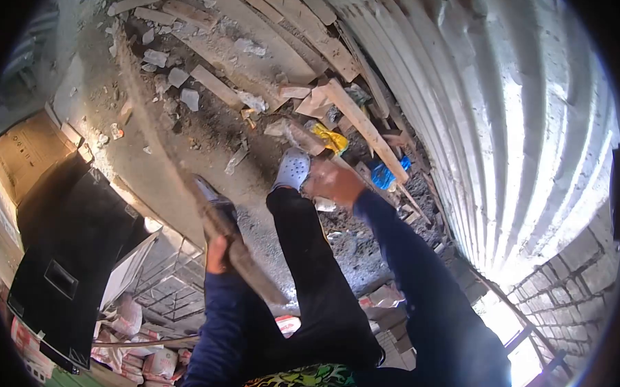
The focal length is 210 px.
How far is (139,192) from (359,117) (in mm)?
1016

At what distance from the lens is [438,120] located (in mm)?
496

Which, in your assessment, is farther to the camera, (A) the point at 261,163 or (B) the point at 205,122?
(A) the point at 261,163

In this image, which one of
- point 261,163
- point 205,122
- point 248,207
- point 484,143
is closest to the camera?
point 484,143

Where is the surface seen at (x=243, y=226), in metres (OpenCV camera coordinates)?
(-0.324, 0.162, 0.997)

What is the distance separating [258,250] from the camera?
3.662ft

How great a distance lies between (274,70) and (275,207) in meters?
0.478

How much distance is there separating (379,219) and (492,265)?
1249mm

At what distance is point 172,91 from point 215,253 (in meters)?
0.631

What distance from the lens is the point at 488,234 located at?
63.0 cm

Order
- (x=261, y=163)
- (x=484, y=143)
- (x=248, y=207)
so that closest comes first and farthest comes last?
(x=484, y=143) < (x=261, y=163) < (x=248, y=207)

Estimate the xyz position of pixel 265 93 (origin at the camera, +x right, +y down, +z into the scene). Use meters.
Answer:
(-0.155, -0.357, 0.682)

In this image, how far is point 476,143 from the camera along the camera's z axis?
331 mm

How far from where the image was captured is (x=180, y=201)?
2.821 feet

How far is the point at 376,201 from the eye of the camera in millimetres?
404

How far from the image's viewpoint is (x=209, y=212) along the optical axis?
37.7 cm

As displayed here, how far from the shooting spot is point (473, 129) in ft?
1.017

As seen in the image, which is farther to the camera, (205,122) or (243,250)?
(205,122)

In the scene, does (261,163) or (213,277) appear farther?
(261,163)

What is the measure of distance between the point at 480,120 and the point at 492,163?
0.122 metres

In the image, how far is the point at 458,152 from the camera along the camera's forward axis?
1.650ft

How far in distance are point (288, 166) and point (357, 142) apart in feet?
1.116

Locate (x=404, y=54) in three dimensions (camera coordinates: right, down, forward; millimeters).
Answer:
(221, -321, 374)
